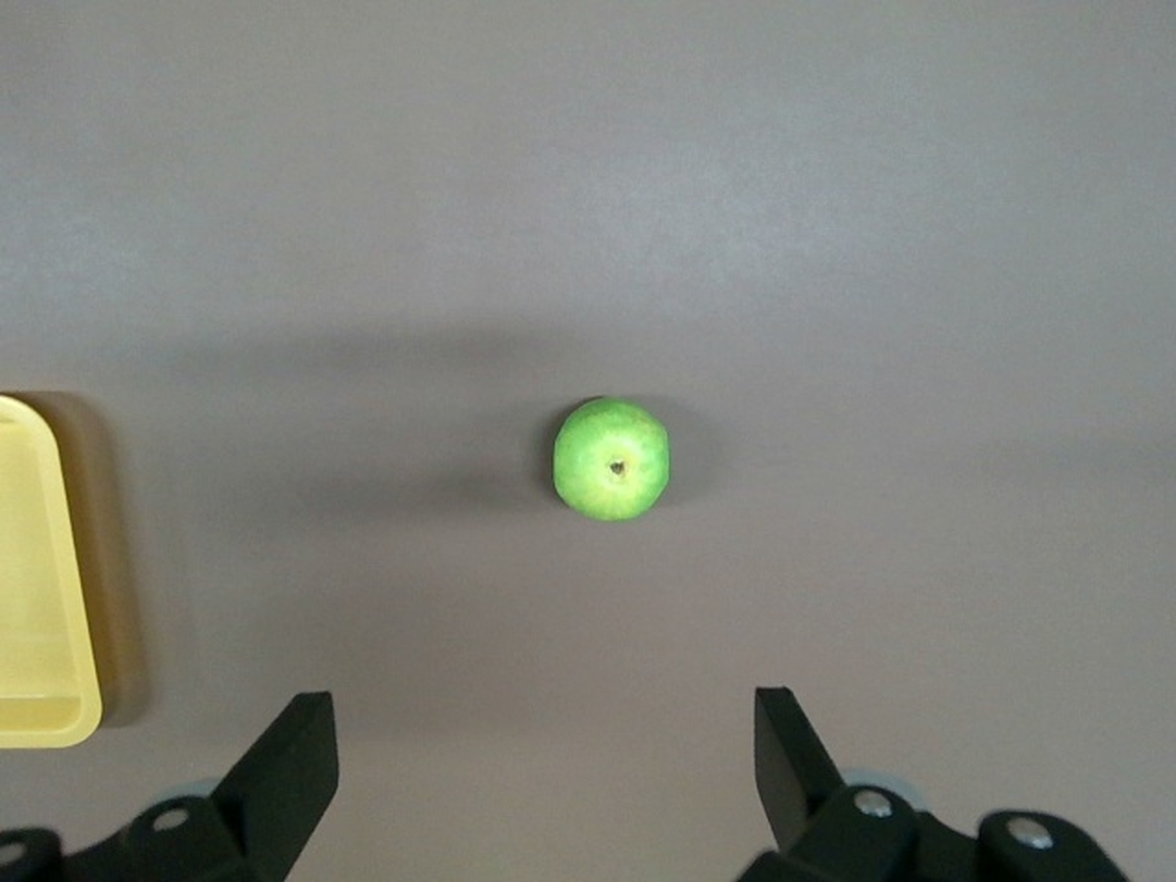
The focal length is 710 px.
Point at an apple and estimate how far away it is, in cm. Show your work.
Pixel: (610, 469)
Endpoints: (611, 397), (611, 520)
Apparent size = 520 - 397 = 123 px
Physical size ≈ 7.8 cm
Depth = focal length × physical size / apparent size = 710 × 7.8 / 123 = 45.0 cm
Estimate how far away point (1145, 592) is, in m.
0.527
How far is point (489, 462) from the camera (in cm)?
50.2
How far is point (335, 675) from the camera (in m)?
0.542
